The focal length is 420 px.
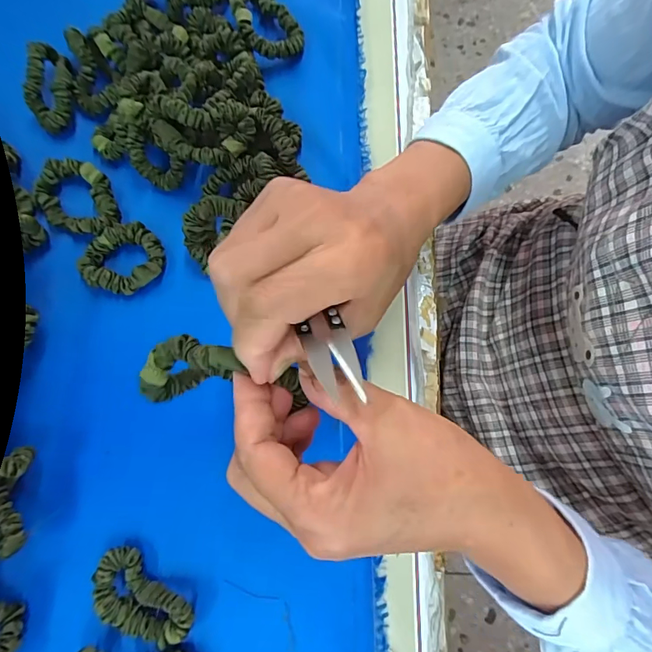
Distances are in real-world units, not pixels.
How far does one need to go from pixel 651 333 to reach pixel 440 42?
4.155ft

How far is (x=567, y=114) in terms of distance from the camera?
294 mm

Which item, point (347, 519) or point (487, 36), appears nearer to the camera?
point (347, 519)

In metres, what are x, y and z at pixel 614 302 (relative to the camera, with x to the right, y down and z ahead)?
(0.167, -0.014, 0.240)

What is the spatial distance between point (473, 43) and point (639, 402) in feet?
4.23

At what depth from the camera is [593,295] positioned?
253 mm

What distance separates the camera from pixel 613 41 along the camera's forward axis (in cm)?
25.1

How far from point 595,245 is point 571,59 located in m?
0.13

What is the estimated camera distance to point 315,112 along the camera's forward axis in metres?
0.35

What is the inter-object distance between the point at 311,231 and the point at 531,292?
272 mm

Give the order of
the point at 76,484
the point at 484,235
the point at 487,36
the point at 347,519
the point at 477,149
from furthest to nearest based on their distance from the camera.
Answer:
the point at 487,36 → the point at 484,235 → the point at 76,484 → the point at 477,149 → the point at 347,519

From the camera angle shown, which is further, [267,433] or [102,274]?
[102,274]

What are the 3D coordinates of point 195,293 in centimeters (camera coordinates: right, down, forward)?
(-10.5, -2.7, 33.6)

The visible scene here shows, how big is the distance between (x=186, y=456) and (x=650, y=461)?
0.996ft

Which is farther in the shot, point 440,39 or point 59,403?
point 440,39

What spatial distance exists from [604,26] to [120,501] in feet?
1.45

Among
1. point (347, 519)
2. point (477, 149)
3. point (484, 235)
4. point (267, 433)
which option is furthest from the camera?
point (484, 235)

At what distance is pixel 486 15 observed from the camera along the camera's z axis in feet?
3.90

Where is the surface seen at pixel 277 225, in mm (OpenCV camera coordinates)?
(-20, -42, 176)

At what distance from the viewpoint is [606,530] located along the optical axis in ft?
1.09

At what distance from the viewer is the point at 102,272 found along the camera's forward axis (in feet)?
1.03

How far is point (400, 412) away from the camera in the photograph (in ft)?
0.58

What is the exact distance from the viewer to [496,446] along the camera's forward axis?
1.221ft
